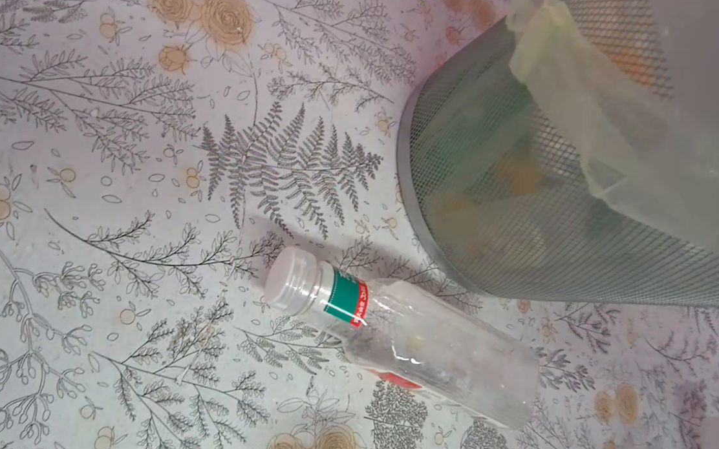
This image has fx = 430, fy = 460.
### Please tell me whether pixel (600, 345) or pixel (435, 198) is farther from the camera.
Pixel (600, 345)

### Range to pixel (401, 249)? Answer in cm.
Around 37 cm

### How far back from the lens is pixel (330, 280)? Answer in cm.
Around 28 cm

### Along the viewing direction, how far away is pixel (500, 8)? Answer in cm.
Around 50 cm

